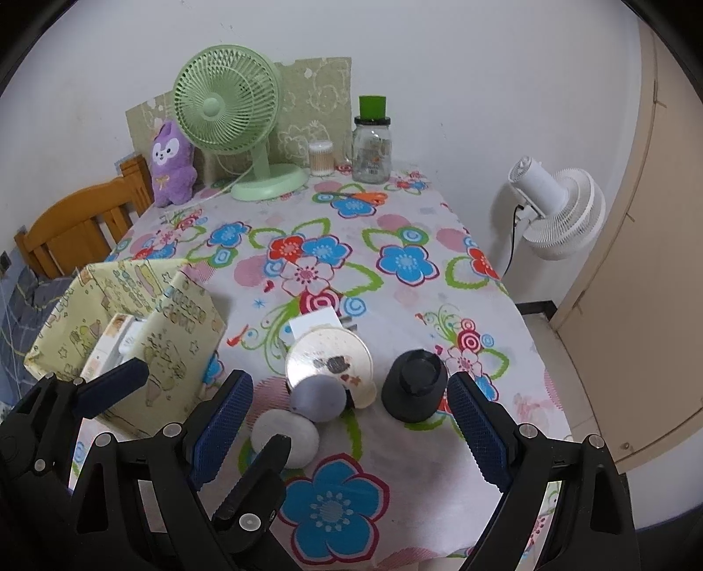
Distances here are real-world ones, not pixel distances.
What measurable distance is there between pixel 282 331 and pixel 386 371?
4.46 inches

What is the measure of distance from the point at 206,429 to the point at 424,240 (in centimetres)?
37.0

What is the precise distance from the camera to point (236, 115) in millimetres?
330

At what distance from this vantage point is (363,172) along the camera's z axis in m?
0.504

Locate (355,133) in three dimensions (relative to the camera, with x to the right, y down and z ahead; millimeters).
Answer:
(13, -330, 462)

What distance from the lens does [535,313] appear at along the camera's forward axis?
118.3cm

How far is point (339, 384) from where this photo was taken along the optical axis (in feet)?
0.680

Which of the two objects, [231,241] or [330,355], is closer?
[330,355]

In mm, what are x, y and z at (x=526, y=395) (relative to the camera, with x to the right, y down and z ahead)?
(173, 92, 212)

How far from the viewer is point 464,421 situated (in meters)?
0.091

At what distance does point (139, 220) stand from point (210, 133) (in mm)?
321

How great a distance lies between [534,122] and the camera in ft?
1.645

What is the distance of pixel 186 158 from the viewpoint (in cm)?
47.8

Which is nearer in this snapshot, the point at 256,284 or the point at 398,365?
the point at 398,365

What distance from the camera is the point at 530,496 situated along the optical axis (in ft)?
0.135

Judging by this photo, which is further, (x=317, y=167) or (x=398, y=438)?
(x=317, y=167)

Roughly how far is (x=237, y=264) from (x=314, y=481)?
28.9 centimetres
